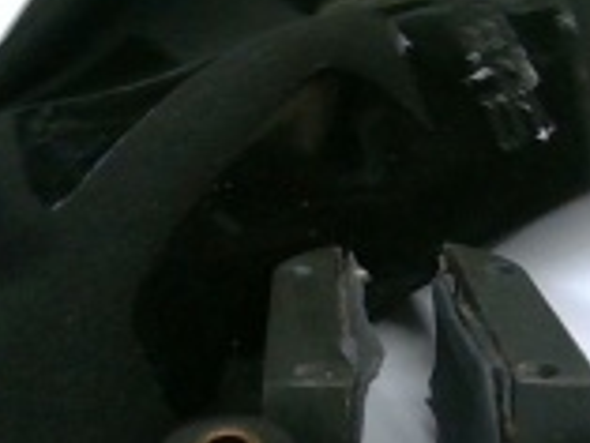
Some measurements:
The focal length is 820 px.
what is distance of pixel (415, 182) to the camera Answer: It's about 0.095 meters away.
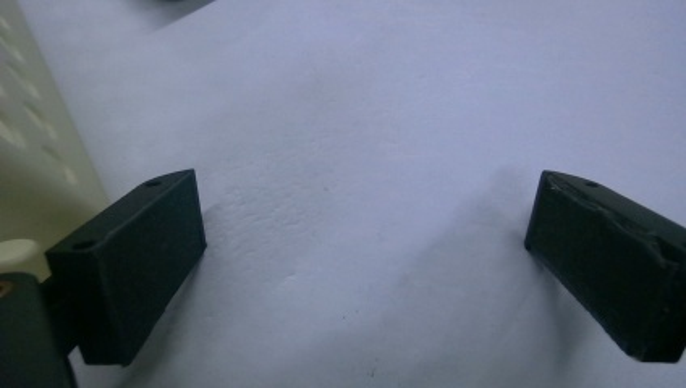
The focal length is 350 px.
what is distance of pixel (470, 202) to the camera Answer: It's about 0.106 meters away.
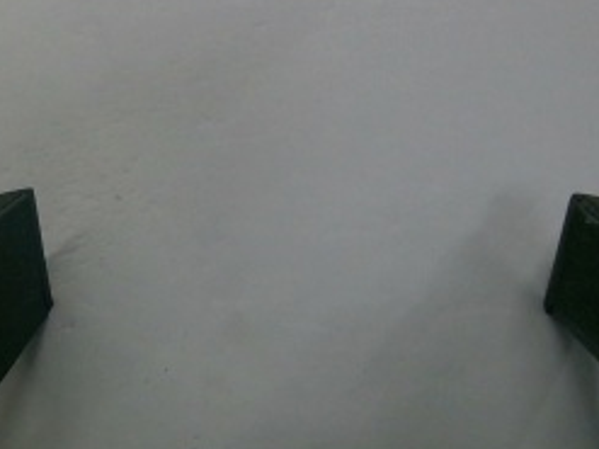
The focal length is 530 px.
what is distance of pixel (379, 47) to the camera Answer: It's about 0.126 meters away.
